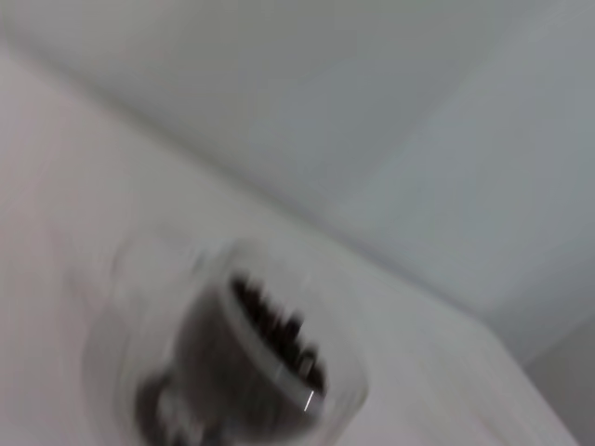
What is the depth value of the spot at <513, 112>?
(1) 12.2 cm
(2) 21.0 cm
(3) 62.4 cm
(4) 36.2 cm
3

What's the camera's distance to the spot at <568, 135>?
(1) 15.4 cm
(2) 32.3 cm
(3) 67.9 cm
3

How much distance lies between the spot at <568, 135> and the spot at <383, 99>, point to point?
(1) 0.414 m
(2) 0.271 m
2

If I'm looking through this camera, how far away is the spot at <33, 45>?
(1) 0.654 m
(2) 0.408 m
2

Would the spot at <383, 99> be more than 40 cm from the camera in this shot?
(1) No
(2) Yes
2

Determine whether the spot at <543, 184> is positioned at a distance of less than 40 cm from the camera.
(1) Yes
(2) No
2

